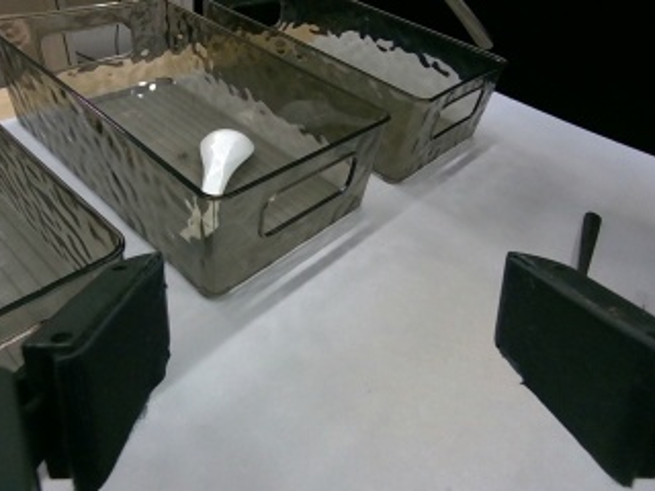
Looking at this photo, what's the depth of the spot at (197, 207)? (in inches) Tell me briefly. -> Close to 8.4 inches.
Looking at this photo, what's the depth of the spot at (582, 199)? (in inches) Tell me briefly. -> Close to 16.3 inches.
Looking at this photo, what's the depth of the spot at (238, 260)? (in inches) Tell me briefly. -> Close to 9.8 inches.
